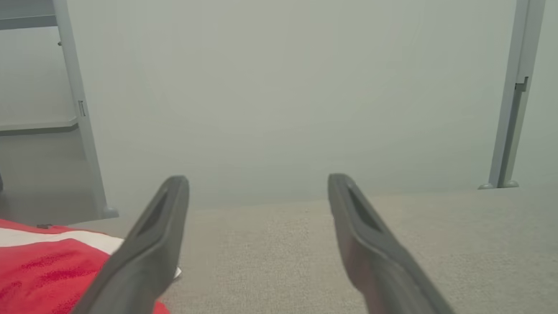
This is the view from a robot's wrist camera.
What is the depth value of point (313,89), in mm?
780
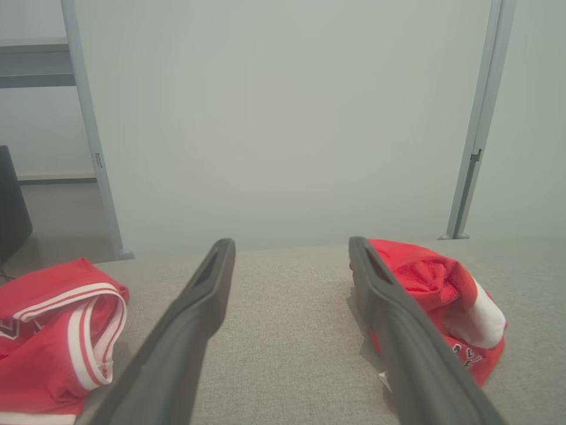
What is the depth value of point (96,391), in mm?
243
